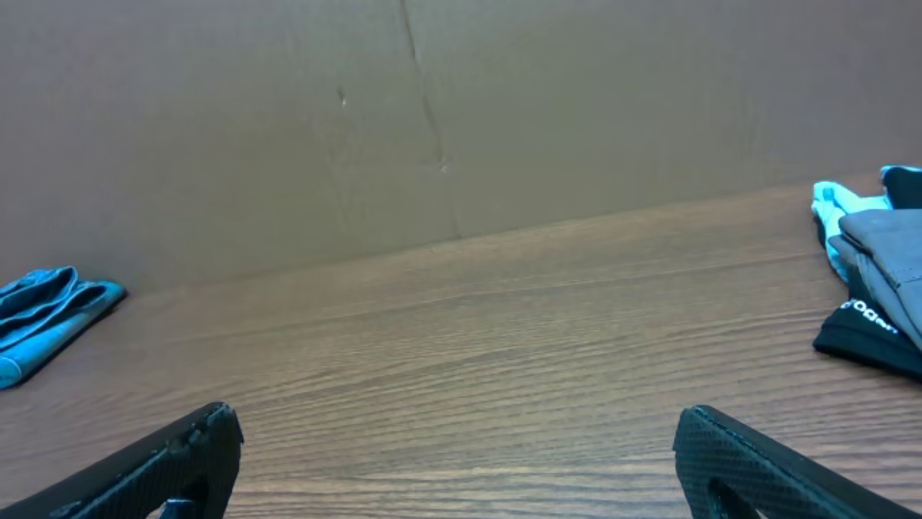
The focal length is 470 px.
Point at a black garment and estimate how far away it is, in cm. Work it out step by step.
Position in the image: (859, 338)
Endpoints: (867, 364), (881, 312)
Size in the image = √((881 - 867)² + (364 - 312)²) = 54 px
Real size ≈ 3.5 cm
Distance = focal length · real size / size in the image = 470 · 3.5 / 54 = 30.5 cm
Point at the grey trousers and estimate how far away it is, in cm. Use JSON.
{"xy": [879, 244], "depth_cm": 32.7}
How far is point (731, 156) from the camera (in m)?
0.560
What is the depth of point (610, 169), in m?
0.582
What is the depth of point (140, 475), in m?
0.066
